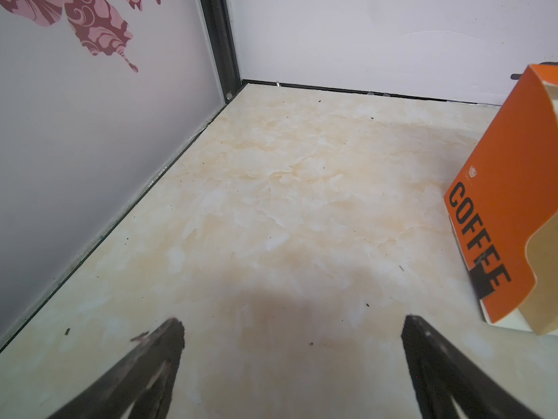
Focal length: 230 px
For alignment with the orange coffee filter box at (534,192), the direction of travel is right.
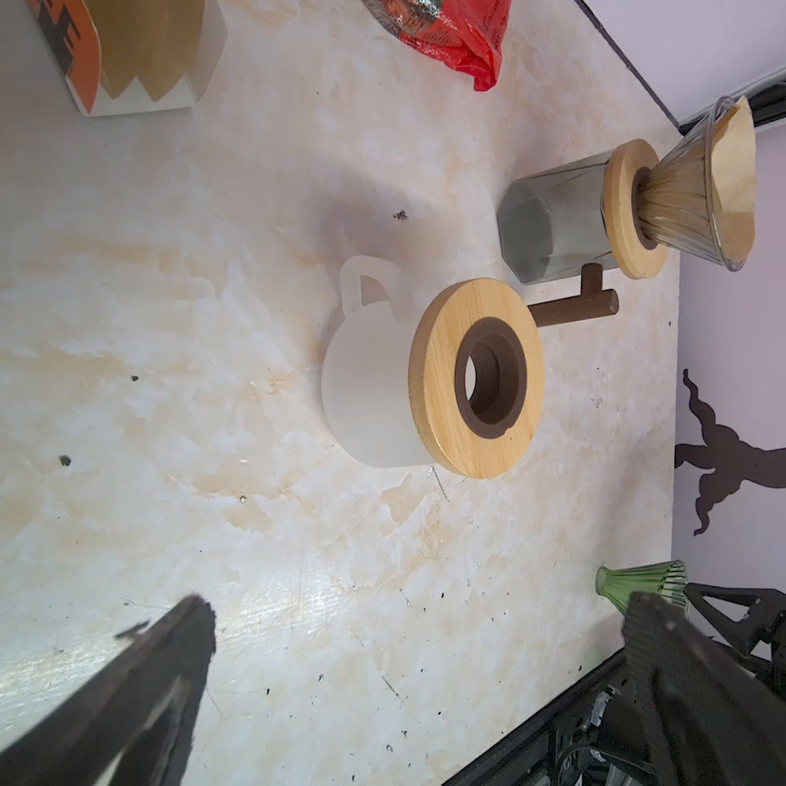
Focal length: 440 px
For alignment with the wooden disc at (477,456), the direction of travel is right.
